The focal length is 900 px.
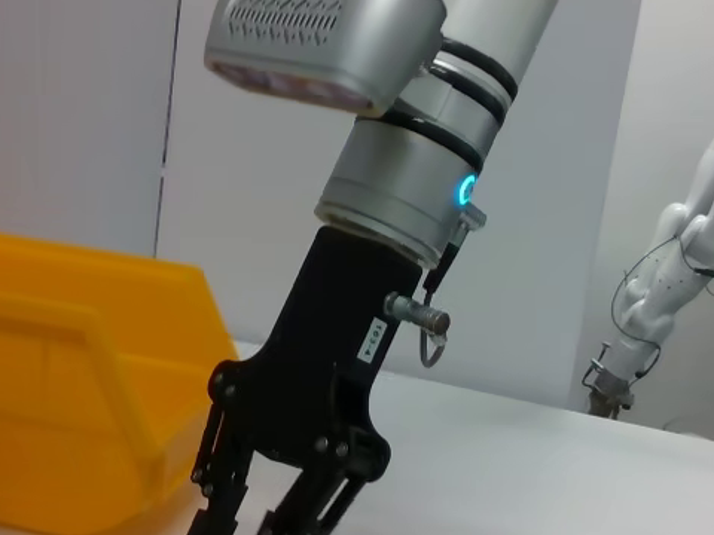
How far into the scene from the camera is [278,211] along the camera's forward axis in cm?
83.4

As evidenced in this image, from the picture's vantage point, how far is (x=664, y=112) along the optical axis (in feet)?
7.750

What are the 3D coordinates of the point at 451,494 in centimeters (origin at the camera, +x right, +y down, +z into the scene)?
(5.8, 14.0, 56.4)

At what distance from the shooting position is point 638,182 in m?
2.397

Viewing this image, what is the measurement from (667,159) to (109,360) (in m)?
2.189

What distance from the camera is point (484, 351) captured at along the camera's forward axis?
0.809 meters

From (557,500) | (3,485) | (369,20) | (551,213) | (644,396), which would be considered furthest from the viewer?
(644,396)

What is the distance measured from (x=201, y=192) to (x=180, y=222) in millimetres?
36

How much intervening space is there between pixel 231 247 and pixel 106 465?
17.36 inches

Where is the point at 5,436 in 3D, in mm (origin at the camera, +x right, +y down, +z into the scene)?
(-167, 80, 430)

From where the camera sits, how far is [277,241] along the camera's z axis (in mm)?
839

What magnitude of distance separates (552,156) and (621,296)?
1.348 m

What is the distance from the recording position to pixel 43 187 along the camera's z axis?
26.83 inches

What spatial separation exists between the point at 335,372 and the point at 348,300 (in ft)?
0.100

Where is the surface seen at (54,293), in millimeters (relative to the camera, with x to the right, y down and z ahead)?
(-182, 16, 544)

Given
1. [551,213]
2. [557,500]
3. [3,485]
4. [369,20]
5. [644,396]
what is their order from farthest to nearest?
[644,396]
[551,213]
[557,500]
[3,485]
[369,20]

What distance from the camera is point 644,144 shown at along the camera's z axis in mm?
2383

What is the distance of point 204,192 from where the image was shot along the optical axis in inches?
33.36

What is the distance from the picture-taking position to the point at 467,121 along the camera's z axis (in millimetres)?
391

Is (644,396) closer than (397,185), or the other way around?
(397,185)

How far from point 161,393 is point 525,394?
1.240ft

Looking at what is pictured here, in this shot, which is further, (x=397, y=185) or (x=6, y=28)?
(x=6, y=28)

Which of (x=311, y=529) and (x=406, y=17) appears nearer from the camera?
(x=406, y=17)
